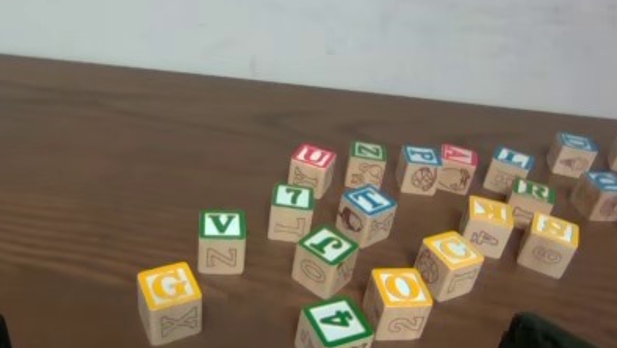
Seen by the camera, which item is not farther left, the yellow-faced cube at 550,245 or the small wooden cube at 171,297?
[1] the small wooden cube
[2] the yellow-faced cube

2

Moving the center of a region of interest from the small wooden cube at 171,297 over to the yellow-faced cube at 550,245, is the horizontal move to the left or right?
[1] left
[2] right

2

